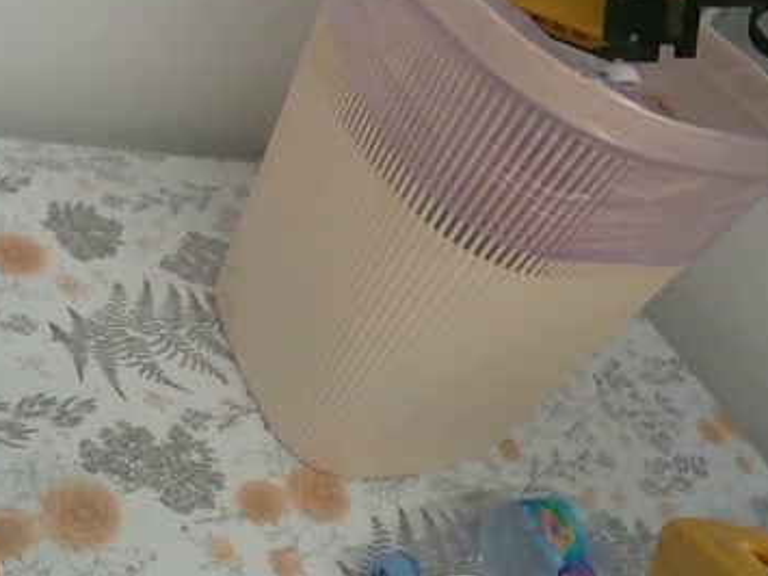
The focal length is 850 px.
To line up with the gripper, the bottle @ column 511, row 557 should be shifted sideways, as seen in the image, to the left.
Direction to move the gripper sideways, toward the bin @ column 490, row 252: right.
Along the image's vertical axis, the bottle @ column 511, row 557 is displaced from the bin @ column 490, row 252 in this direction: down.
